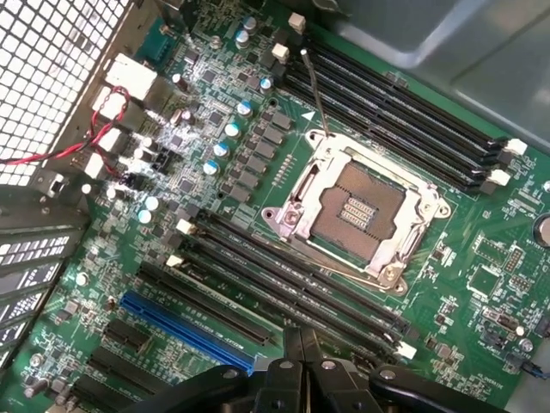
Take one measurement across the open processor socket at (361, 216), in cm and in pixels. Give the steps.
Real span ≈ 8.4 cm
Endpoints: (298, 180), (416, 248)
Span in the image = sqrt((416 - 298)^2 + (248 - 180)^2) = 136 px
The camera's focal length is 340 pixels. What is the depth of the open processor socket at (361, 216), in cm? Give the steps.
Distance = focal length * real span / span in the image = 340 * 8.4 / 136 = 21.0 cm
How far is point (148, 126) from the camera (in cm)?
21.3
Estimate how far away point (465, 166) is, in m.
0.208
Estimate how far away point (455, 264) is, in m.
0.213
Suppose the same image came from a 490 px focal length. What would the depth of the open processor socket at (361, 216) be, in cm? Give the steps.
Distance = focal length * real span / span in the image = 490 * 8.4 / 136 = 30.3 cm
